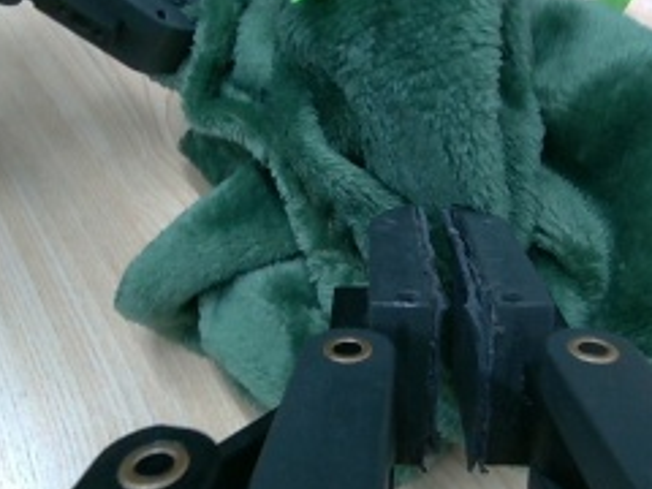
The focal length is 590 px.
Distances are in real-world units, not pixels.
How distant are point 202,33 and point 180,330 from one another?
0.264 feet

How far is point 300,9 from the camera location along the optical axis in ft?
0.393

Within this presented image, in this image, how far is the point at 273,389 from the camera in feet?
0.392

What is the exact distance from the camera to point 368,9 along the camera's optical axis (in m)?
0.114

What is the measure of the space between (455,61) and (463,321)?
0.200 feet

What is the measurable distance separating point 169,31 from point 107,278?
0.079 metres

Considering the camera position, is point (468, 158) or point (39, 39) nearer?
point (468, 158)

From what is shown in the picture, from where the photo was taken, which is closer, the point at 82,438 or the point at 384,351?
the point at 384,351

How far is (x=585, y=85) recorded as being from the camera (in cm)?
11.5

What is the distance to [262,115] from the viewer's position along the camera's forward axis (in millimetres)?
142

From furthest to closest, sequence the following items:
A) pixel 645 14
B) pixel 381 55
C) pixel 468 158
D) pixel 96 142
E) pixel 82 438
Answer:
pixel 96 142
pixel 645 14
pixel 82 438
pixel 381 55
pixel 468 158

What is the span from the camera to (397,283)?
0.080 metres

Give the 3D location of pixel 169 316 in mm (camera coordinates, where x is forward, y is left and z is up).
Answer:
(158, 40, -18)

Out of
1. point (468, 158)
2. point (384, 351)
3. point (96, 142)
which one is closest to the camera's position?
point (384, 351)

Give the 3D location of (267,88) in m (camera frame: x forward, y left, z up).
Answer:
(0.142, 0.014, 0.038)

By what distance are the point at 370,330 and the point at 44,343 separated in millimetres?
143

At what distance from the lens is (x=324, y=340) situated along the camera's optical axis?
70mm

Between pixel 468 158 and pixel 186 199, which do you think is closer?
pixel 468 158

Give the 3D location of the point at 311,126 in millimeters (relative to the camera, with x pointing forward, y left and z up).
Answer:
(137, 3, 28)

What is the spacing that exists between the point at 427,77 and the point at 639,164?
0.152 ft

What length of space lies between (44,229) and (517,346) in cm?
18.3

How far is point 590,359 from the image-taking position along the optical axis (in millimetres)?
64

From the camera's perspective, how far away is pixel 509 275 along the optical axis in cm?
7.9
